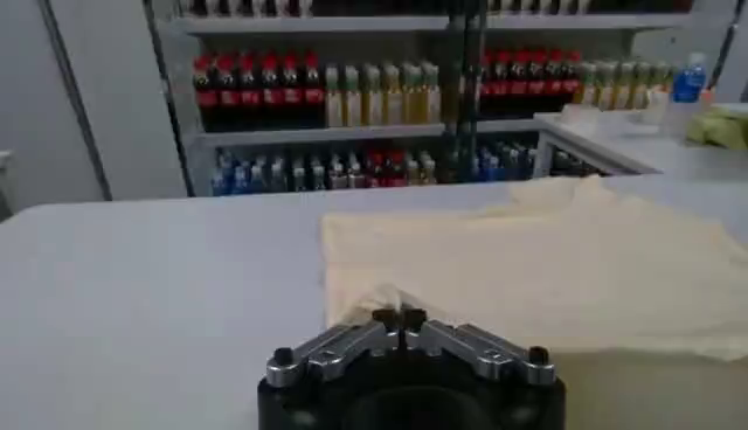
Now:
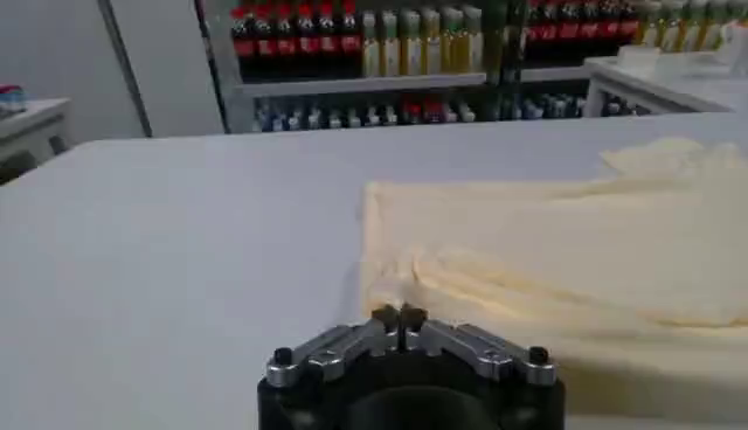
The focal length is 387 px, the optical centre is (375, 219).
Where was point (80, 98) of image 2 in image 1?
[26, 141]
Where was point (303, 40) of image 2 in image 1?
[266, 92]
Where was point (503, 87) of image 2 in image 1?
[460, 136]
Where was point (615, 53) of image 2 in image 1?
[560, 109]
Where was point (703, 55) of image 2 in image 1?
[634, 115]
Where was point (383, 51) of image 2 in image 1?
[346, 104]
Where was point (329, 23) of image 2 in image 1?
[292, 76]
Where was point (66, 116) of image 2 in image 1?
[9, 170]
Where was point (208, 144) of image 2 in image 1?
[166, 208]
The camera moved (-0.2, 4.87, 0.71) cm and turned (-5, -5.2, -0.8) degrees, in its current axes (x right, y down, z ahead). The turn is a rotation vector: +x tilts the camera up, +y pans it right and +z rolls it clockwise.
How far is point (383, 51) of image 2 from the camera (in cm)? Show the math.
Same point in image 1: (346, 104)
Lens distortion: small
Corrected for the turn = (346, 104) rotated by (5, 5.2, 0.8) degrees = (383, 66)
Shift in y = 66 - 51 = 15 px
Pixels from centre = 66 - 219 = -153 px
Depth = (focal length * move down - pixels from centre * move ahead) / shift = (387 * 4.87 - (-153) * 0.71) / 15 = (1884.69 - (-108.63)) / 15 = 1993.32 / 15 = 132.9 cm
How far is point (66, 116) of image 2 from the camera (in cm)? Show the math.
Same point in image 1: (9, 170)
Lens distortion: small
Corrected for the turn = (9, 170) rotated by (5, 5.2, 0.8) degrees = (67, 136)
Shift in y = 136 - 116 = 20 px
Pixels from centre = 136 - 219 = -83 px
Depth = (focal length * move down - pixels from centre * move ahead) / shift = (387 * 4.87 - (-83) * 0.71) / 20 = (1884.69 - (-58.93)) / 20 = 1943.62 / 20 = 97.2 cm
